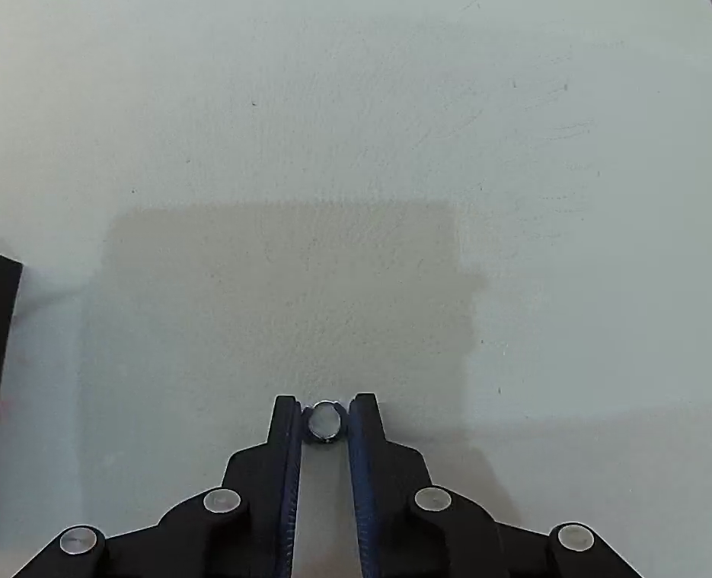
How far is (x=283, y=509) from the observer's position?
80mm

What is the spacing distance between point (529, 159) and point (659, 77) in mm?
76

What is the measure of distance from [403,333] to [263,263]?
1.77 inches

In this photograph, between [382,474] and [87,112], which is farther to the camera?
[87,112]

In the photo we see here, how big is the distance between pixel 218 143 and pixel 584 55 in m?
0.136

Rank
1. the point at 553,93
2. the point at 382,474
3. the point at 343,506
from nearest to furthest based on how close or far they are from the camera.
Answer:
the point at 382,474
the point at 343,506
the point at 553,93

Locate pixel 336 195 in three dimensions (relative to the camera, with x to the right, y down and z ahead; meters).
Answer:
(-0.005, -0.028, 0.138)

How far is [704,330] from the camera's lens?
12.2 centimetres

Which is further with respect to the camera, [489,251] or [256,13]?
[256,13]

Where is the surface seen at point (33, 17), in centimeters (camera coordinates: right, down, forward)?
(-15.8, -13.8, 16.5)

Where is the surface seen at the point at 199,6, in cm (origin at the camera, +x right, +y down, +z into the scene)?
(-6.1, -11.5, 15.7)

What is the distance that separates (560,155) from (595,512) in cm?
11.0

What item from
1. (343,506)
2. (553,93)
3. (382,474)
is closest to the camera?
(382,474)

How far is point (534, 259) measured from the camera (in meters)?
0.131

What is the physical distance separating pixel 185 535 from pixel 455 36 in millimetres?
166

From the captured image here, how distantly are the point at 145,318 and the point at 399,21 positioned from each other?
0.134 m

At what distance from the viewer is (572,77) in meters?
0.142

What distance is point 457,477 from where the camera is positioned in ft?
0.393

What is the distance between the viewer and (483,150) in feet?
0.453

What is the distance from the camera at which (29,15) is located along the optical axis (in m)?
0.165

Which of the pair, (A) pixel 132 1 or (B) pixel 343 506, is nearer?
(B) pixel 343 506

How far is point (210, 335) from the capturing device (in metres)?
0.131

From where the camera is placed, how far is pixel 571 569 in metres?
0.061
